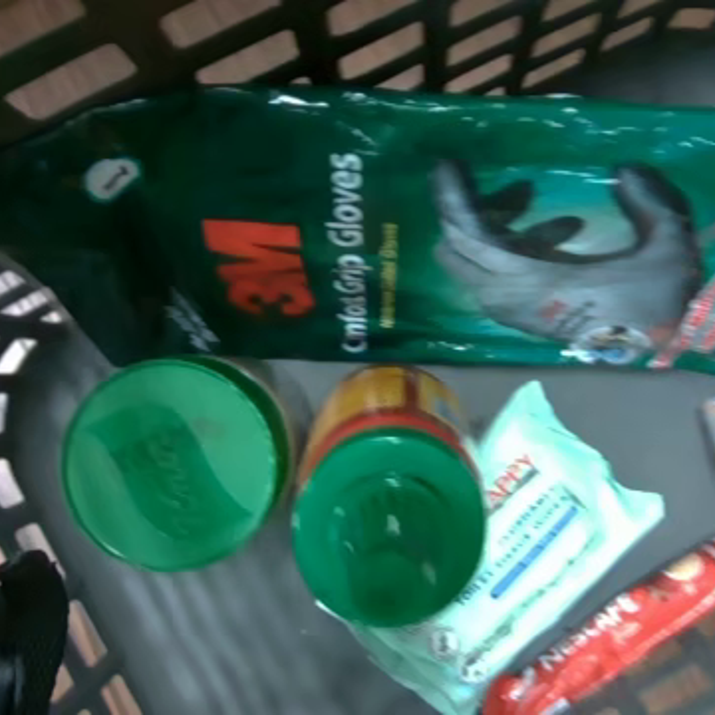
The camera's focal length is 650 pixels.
Q: Teleop check — nudging the hand 30 mm forward, would it still be short of the green-lidded jar located at x=390, y=505?
A: yes
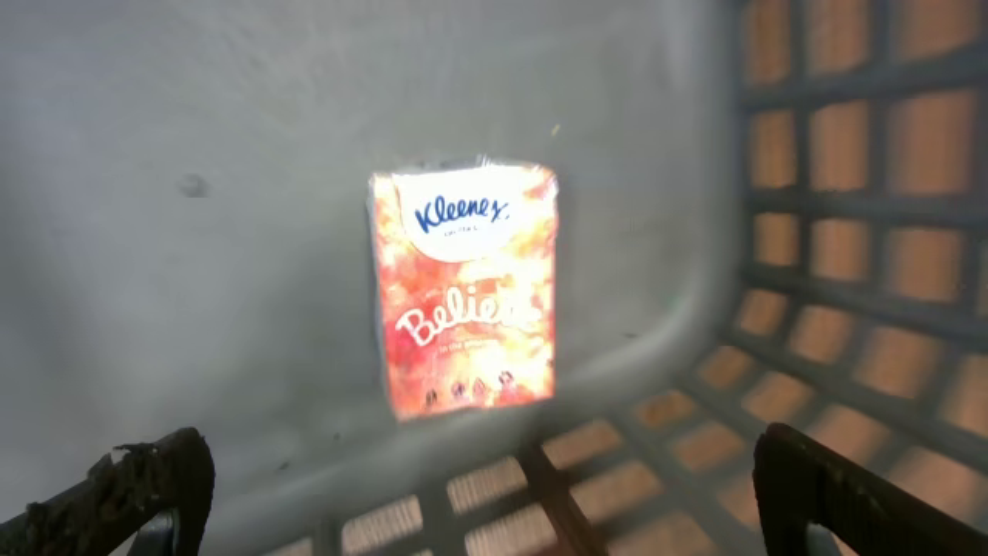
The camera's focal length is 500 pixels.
Q: Teleop check — nudging the hand 30 mm forward, would it still be short of the packet located at x=460, y=218?
A: yes
